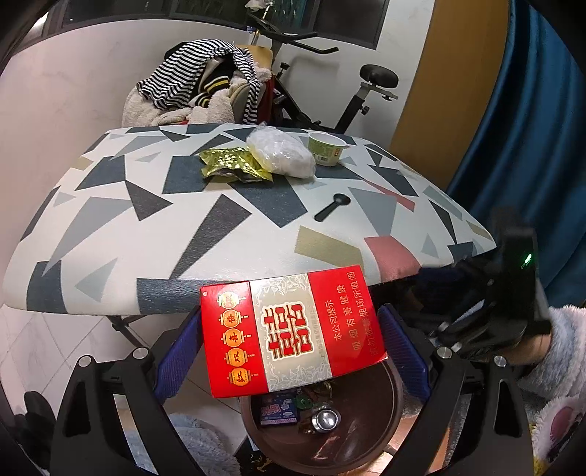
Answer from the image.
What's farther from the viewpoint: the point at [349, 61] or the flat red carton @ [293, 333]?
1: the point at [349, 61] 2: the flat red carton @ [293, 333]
1: the point at [349, 61]
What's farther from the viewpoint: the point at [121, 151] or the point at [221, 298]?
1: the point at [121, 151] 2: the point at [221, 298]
1: the point at [121, 151]
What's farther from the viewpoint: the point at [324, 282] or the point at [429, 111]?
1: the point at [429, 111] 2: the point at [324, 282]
1: the point at [429, 111]
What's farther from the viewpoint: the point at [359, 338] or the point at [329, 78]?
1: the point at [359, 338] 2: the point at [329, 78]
2: the point at [329, 78]
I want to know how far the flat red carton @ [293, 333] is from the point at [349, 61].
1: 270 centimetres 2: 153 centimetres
2: 153 centimetres
